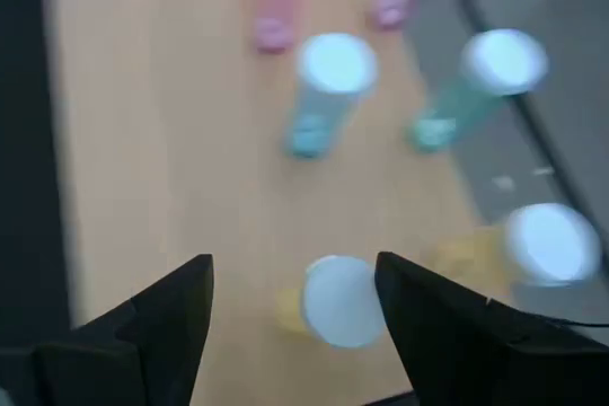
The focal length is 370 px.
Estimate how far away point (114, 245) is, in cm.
16.7
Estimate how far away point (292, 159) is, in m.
0.19
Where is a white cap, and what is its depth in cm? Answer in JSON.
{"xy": [341, 302], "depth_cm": 11.0}
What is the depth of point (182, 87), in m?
0.20
